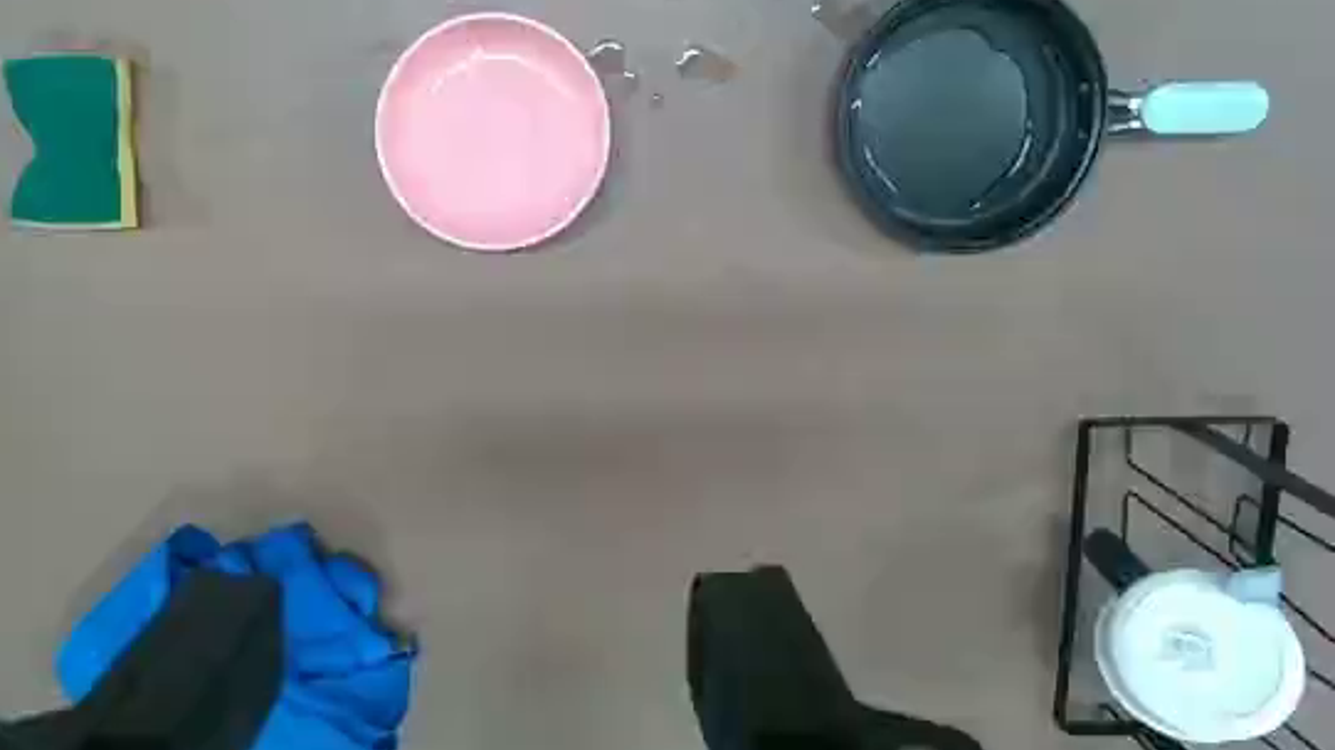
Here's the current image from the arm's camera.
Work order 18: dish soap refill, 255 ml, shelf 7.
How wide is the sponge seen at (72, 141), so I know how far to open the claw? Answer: ~6.5 cm
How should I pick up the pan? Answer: By its light turquoise handle.
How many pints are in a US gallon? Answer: There are 8 pints in a US gallon.
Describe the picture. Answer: Two dark gripper fingers reach over a grey-brown surface with a sponge, a pink dish, a dark pan, a crumpled blue cloth and a black wire rack holding a white round item.
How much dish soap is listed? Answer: 255 ml
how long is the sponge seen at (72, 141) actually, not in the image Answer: ~10.6 cm
